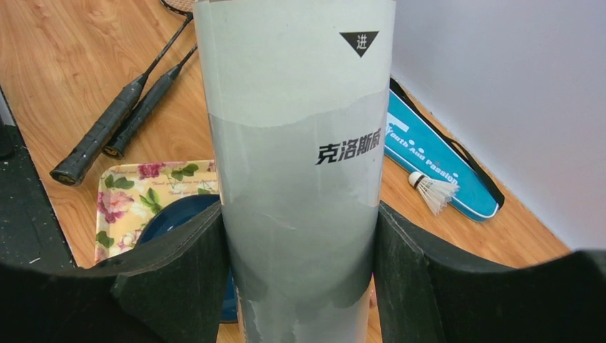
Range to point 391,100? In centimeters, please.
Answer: 66.7 cm
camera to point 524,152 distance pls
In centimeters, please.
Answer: 61.1 cm
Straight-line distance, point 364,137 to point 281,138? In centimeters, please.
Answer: 2.5 cm
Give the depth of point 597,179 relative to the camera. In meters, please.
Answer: 0.542 m
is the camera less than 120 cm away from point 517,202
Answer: yes
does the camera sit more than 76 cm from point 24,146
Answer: no
